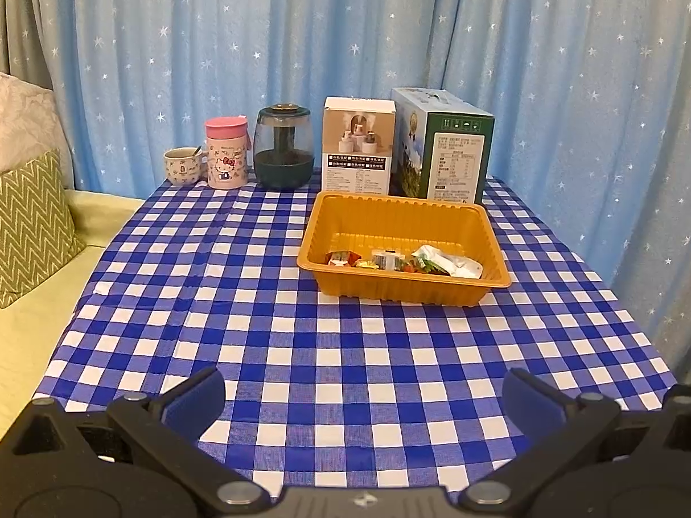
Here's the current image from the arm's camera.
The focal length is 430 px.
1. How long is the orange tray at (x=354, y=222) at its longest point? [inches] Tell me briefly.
Taking its longest dimension, the orange tray at (x=354, y=222) measures about 10.8 in.
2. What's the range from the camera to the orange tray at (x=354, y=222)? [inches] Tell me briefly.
The depth of the orange tray at (x=354, y=222) is 27.3 in.
